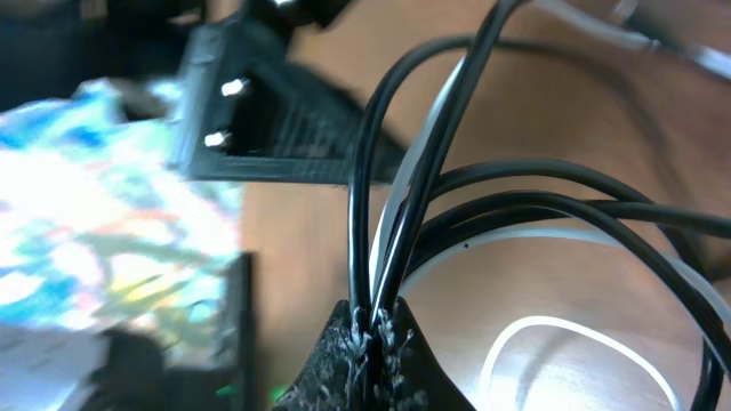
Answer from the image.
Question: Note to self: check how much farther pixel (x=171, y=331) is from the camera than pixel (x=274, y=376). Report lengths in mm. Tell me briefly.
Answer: Just about 982 millimetres.

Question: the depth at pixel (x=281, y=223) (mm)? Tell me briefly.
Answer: 543 millimetres, roughly.

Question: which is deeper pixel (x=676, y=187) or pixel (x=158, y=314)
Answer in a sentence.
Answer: It's pixel (x=158, y=314).

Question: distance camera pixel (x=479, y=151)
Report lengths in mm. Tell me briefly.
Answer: About 308 millimetres.

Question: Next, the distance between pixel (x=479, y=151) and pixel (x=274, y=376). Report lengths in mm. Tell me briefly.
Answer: Roughly 324 millimetres in a straight line.

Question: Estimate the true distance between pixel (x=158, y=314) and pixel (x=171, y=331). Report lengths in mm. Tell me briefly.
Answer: About 127 millimetres.

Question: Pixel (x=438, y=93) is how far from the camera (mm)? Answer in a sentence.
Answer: It's about 379 millimetres away.

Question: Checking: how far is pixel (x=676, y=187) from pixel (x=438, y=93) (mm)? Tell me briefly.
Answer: 230 millimetres or so.

